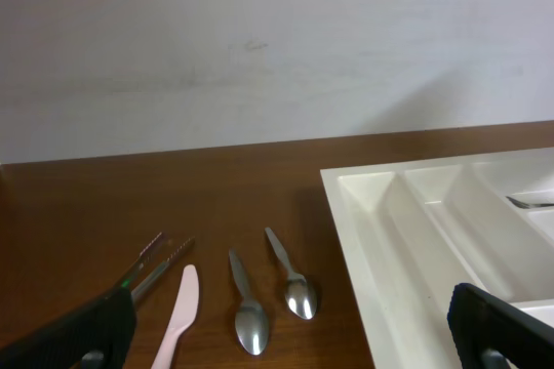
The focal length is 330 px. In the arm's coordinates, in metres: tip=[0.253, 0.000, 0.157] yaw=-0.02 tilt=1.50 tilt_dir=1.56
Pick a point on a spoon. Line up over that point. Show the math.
Spoon: pixel (301, 293)
Spot straight below the gripper: below the image
Offset right in the image ≈ -0.004 m
Offset up in the image ≈ 0.144 m
Image right, in the arm's axes = (cos(yaw), sin(yaw)) = (cos(-0.02), sin(-0.02)) = (1.000, -0.020)
Image up, in the arm's axes = (-sin(yaw), cos(yaw)) = (0.020, 1.000)
Move = offset right × image right + offset up × image up = -0.004 × (1.000, -0.020) + 0.144 × (0.020, 1.000) = (-0.001, 0.144) m
Goal = tip + move = (0.253, 0.000) + (-0.001, 0.144) = (0.252, 0.144) m
Length of the move = √((-0.001)² + 0.144²) = 0.144 m
Already lined up (within 0.02 m)? 0.144 ≥ 0.02, so no
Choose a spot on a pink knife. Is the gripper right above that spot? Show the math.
Pink knife: pixel (185, 311)
Spot straight below the gripper: below the image
Offset right in the image ≈ -0.111 m
Offset up in the image ≈ 0.139 m
Image right, in the arm's axes = (cos(yaw), sin(yaw)) = (cos(-0.02), sin(-0.02)) = (1.000, -0.020)
Image up, in the arm's axes = (-sin(yaw), cos(yaw)) = (0.020, 1.000)
Move = offset right × image right + offset up × image up = -0.111 × (1.000, -0.020) + 0.139 × (0.020, 1.000) = (-0.108, 0.141) m
Goal = tip + move = (0.253, 0.000) + (-0.108, 0.141) = (0.145, 0.141) m
Length of the move = √((-0.108)² + 0.141²) = 0.178 m
Lined up (within 0.02 m)? 0.178 ≥ 0.02, so no
